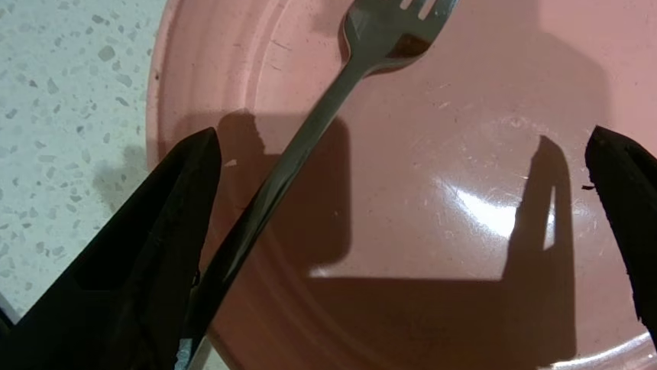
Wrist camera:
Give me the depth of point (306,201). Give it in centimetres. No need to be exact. 15cm
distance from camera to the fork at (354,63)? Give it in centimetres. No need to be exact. 14cm
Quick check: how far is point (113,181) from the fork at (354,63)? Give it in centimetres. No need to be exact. 8cm
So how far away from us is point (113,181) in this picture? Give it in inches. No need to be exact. 6in
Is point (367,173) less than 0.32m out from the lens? Yes
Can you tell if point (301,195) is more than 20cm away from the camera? No
